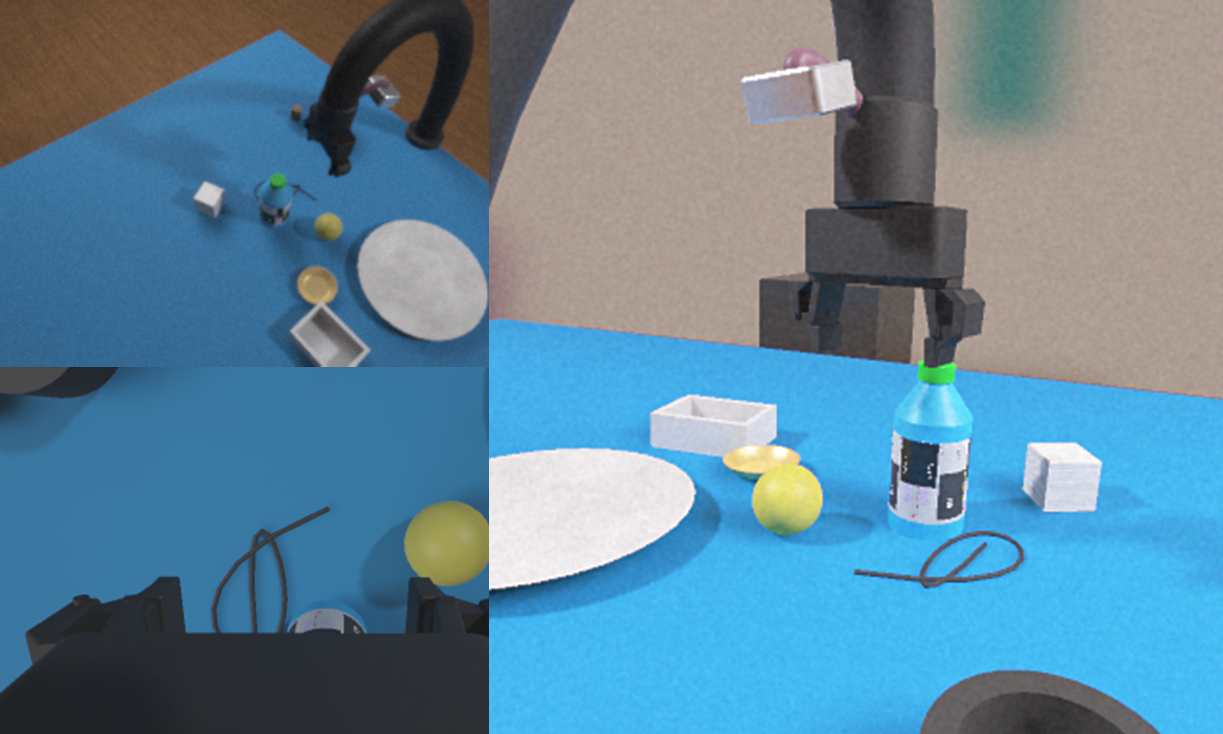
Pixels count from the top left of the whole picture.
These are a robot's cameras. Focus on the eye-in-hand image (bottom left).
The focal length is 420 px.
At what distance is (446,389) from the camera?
0.259 metres

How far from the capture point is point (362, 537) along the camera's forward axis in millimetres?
300

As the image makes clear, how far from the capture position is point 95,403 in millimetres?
316

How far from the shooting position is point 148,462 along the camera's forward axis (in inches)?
12.60

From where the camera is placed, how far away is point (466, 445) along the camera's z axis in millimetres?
266

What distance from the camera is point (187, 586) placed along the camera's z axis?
343mm

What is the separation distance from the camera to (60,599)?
0.370m

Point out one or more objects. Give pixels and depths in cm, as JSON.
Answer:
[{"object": "ball", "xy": [449, 543], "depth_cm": 23.4}]
